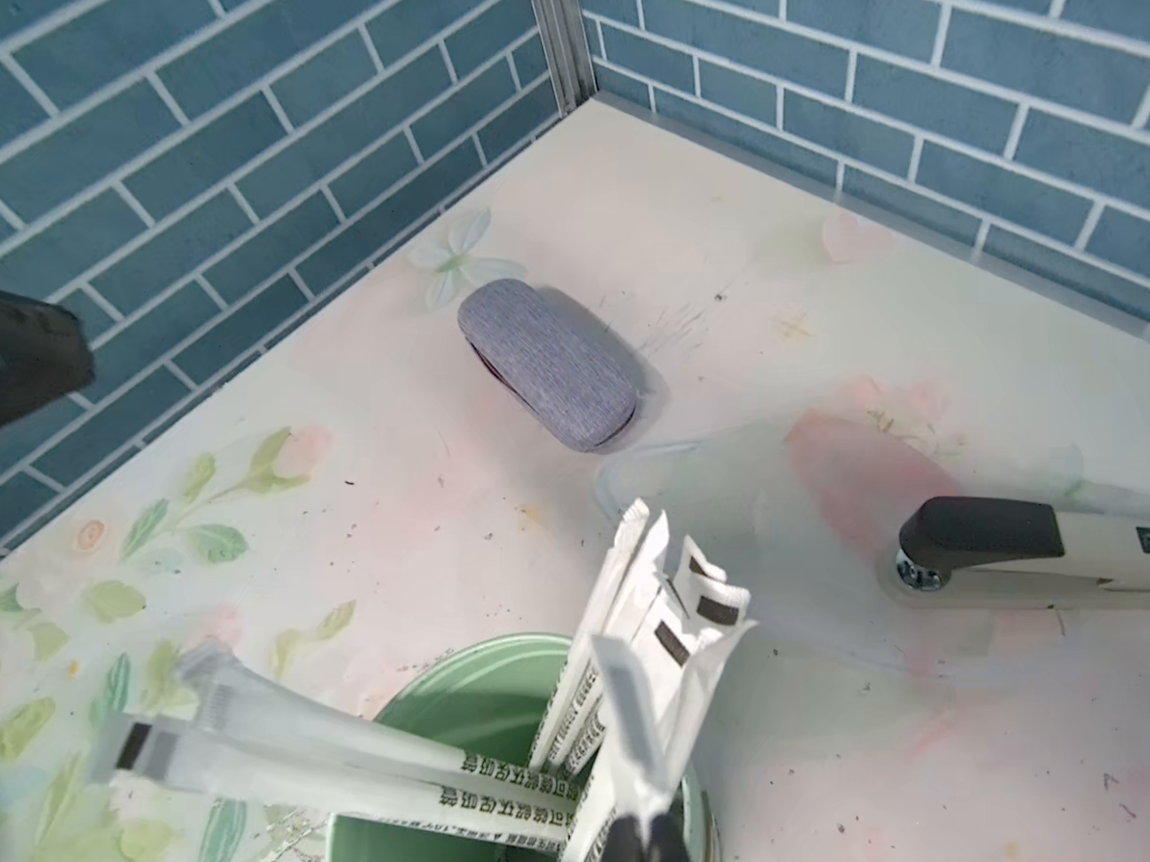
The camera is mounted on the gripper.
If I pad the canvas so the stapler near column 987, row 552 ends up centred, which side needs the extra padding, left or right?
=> Right.
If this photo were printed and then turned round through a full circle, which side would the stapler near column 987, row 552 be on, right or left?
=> Right.
